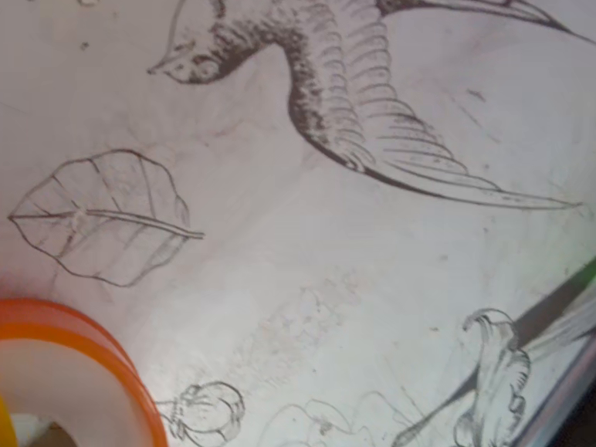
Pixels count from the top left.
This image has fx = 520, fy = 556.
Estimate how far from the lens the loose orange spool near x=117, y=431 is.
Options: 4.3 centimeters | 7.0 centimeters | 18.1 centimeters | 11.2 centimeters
11.2 centimeters

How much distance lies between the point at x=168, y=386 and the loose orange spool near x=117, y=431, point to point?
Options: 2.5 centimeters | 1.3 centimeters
2.5 centimeters

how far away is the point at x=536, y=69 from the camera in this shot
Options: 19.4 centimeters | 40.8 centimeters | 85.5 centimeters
19.4 centimeters

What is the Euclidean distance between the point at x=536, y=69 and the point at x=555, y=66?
0.7 centimeters

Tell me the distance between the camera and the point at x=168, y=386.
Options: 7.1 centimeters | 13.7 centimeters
13.7 centimeters

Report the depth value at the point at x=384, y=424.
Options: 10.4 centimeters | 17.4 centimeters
17.4 centimeters

